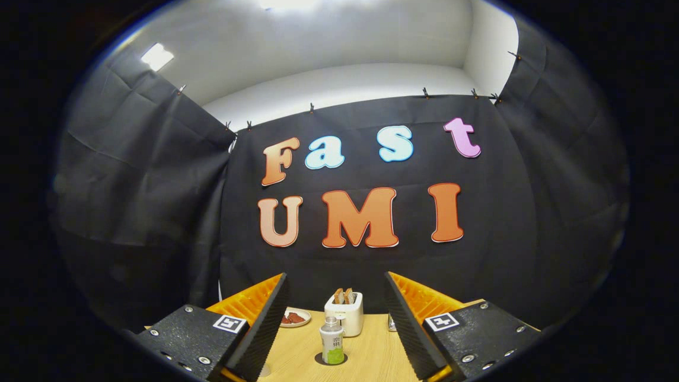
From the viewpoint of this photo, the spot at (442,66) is 164.8 cm away.
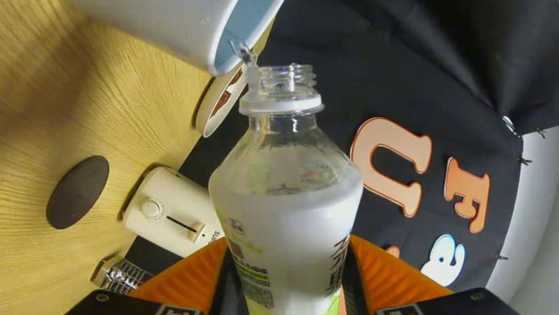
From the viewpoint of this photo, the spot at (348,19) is 89.2 cm away.
